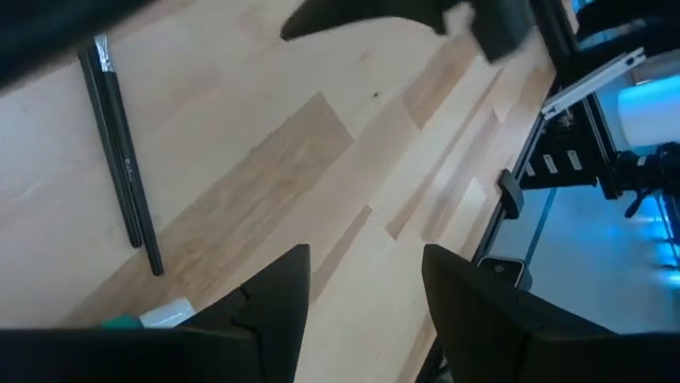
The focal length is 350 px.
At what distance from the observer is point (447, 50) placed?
37.1 cm

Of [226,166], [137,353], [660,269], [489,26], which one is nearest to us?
[137,353]

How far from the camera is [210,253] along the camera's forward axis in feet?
0.649

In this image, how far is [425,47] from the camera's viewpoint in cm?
34.6

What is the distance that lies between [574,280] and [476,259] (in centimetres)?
287.3

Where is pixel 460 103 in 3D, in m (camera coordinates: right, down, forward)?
(0.130, -0.100, 0.377)

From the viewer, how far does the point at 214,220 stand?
201mm

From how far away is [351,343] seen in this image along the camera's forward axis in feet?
0.830

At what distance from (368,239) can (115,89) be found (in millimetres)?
191

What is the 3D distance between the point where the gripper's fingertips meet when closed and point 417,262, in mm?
209

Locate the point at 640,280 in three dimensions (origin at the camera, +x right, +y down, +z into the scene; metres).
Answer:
(3.178, 0.911, 3.628)

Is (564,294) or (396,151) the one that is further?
(564,294)

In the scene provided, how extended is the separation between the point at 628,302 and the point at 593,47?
391.9cm

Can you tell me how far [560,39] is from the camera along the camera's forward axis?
21.29 inches

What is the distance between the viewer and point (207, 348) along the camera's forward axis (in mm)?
38

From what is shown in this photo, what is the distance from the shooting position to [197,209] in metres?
0.196

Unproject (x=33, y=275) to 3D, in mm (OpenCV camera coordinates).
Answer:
(-136, 35, 150)

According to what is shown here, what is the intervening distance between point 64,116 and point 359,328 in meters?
0.223

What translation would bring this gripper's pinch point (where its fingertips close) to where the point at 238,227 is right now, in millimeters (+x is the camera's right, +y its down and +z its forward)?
(-73, 1, 100)

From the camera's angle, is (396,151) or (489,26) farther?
(396,151)

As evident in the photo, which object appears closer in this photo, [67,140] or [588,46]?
[67,140]

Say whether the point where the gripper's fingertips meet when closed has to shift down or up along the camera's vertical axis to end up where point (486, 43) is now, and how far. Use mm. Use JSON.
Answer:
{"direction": "up", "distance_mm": 85}

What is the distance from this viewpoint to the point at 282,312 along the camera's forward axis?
70mm

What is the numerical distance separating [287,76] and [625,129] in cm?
472.9

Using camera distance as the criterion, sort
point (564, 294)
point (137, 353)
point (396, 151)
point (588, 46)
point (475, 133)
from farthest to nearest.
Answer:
1. point (564, 294)
2. point (588, 46)
3. point (475, 133)
4. point (396, 151)
5. point (137, 353)

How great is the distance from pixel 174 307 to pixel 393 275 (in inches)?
6.86

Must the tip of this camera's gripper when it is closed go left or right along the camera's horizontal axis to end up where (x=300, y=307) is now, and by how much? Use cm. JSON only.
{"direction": "left", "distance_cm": 2.1}
